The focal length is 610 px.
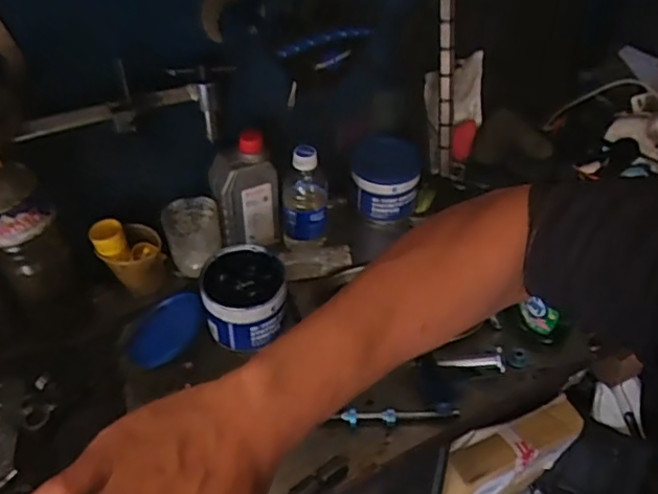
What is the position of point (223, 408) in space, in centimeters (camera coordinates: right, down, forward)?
(-5.8, 8.9, 33.5)

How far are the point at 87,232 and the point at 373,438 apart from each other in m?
0.418

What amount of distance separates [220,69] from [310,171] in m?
0.170

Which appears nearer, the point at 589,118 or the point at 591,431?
the point at 589,118

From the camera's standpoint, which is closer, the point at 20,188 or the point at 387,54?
the point at 20,188

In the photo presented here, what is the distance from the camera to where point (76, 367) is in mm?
720

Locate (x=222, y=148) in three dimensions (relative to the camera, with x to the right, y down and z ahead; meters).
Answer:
(-0.136, -0.126, 0.779)

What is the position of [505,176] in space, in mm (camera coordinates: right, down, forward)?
(274, -110, 945)

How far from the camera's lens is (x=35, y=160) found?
678 mm

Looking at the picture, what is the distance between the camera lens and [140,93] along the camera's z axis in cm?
68.0

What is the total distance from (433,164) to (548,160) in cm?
17.4

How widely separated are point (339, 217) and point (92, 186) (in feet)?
1.146

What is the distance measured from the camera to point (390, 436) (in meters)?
0.658

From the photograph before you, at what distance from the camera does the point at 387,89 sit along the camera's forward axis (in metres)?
0.852

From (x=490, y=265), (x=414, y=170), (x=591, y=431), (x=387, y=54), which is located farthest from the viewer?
(x=591, y=431)

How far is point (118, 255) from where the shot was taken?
754 mm

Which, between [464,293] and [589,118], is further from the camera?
[589,118]

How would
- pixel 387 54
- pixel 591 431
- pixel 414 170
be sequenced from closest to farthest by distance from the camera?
pixel 387 54 → pixel 414 170 → pixel 591 431

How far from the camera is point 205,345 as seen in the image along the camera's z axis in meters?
0.726

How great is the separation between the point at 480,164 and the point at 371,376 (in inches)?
24.96

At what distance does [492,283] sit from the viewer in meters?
0.384

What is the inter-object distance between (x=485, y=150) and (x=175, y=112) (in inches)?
18.92

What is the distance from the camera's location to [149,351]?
0.712 m
